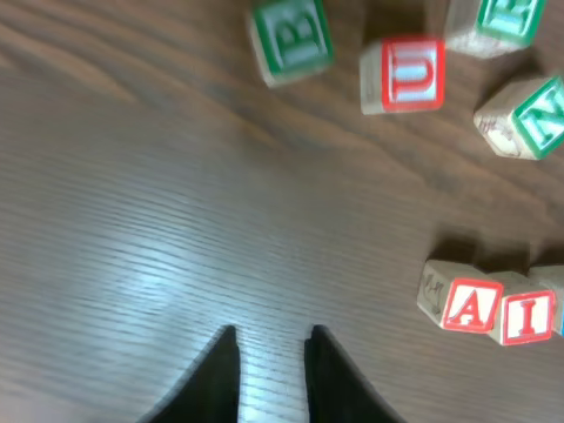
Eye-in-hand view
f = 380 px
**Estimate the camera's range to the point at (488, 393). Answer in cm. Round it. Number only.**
26

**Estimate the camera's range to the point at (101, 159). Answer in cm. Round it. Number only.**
19

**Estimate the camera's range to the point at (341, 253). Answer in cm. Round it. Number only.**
22

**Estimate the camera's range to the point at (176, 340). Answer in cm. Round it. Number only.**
22

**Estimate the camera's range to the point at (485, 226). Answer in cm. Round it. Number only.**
23

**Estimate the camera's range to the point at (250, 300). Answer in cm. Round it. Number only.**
22

